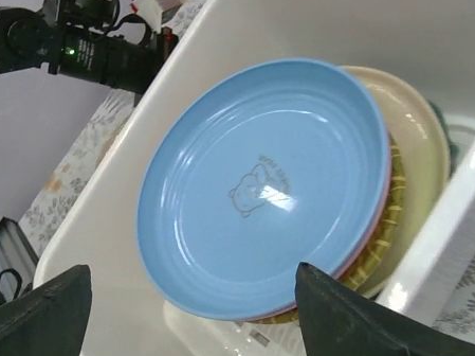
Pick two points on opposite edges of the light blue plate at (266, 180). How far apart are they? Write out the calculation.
Physical size ≈ 18.9 cm
Opposite edges: (148, 273), (375, 104)
Size in pixels = sqrt((375 - 148)^2 + (273 - 104)^2) = 283 px
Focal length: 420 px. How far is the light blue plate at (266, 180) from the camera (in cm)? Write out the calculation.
Depth = focal length * physical size / size in pixels = 420 * 18.9 / 283 = 28.0 cm
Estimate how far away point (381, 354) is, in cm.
8.0
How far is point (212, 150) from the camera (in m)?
0.346
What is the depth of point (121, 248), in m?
0.402
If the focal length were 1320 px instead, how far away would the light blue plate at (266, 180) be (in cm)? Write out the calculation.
Depth = focal length * physical size / size in pixels = 1320 * 18.9 / 283 = 88.2 cm
